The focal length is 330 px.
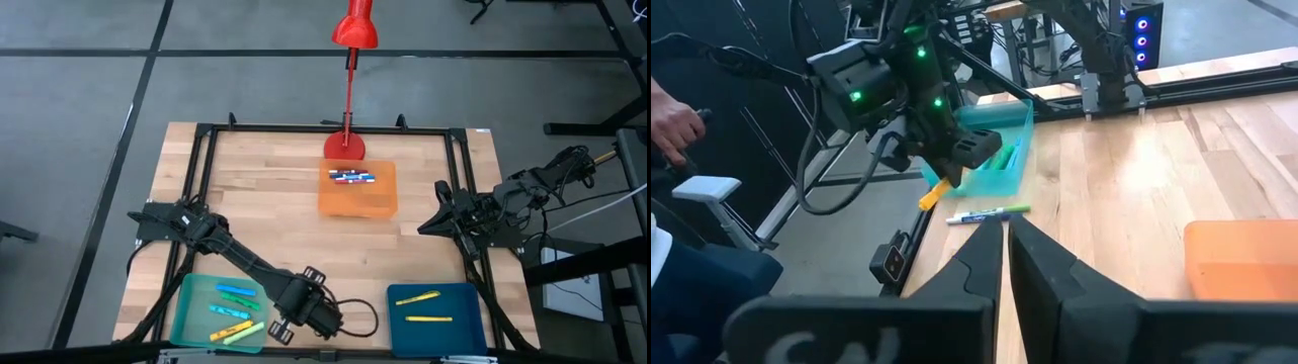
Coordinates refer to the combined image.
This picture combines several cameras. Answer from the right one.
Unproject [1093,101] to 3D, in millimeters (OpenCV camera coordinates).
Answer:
(262, -184, 736)

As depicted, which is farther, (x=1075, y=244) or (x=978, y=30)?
(x=978, y=30)

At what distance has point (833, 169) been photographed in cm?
276.7

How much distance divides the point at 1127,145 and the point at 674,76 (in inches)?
96.70

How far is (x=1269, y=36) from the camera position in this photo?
254.5cm

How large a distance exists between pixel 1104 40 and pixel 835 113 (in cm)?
50.7

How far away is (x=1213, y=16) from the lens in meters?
3.11

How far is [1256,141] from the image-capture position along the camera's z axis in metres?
0.55

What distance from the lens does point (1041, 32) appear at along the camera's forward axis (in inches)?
132.75

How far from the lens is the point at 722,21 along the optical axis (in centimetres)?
224.0

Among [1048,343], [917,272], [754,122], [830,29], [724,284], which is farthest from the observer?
[830,29]

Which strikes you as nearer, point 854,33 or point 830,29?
point 854,33

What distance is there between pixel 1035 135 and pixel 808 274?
1.62 m

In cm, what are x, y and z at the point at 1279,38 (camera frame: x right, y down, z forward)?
(228.4, -109.3, 248.1)

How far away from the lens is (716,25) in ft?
7.17

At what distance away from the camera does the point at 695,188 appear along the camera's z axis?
1088mm

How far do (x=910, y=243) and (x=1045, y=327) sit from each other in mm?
530
